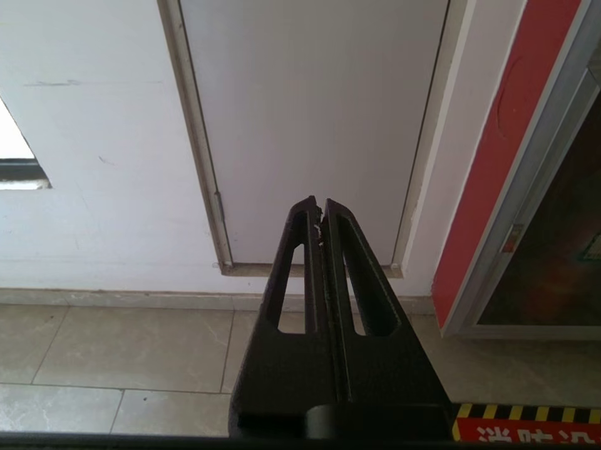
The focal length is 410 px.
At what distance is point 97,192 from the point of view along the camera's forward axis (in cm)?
106.6

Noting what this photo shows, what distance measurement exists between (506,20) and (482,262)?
0.49 metres

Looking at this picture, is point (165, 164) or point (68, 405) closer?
point (165, 164)

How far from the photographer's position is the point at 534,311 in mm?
1070

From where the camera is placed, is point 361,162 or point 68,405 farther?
point 68,405

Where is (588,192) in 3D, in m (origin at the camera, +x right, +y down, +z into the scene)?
(0.543, -0.061, 0.789)

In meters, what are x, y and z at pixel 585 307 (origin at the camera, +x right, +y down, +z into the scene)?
(0.718, 0.207, 1.050)

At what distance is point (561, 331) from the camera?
3.652 feet

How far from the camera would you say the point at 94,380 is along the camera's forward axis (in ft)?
4.06

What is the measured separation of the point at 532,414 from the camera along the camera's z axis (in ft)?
3.82

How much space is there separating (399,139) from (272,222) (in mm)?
417

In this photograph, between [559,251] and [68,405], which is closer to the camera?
[559,251]

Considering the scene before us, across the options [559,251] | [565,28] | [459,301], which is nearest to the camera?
[565,28]

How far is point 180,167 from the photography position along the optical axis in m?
1.00

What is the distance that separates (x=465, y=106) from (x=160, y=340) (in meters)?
1.12

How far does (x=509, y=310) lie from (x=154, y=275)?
104.4cm

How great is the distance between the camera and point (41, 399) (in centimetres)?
120.0

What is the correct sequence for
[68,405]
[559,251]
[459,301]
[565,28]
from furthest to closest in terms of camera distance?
[68,405]
[459,301]
[559,251]
[565,28]

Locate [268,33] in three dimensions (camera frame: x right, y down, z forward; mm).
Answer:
(-63, -377, 800)

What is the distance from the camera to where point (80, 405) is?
3.899ft

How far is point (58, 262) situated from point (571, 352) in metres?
1.63

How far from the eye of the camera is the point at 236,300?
1.38 m

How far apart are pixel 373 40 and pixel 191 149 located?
46.5cm
